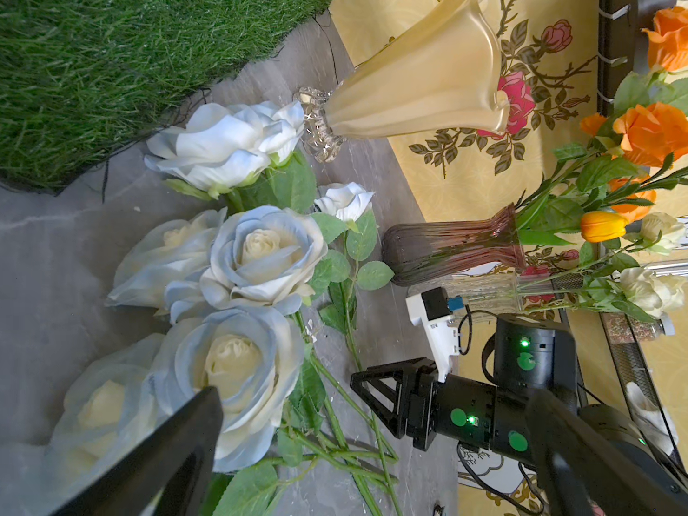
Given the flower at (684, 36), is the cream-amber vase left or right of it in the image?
left
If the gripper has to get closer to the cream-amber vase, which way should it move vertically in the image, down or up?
up
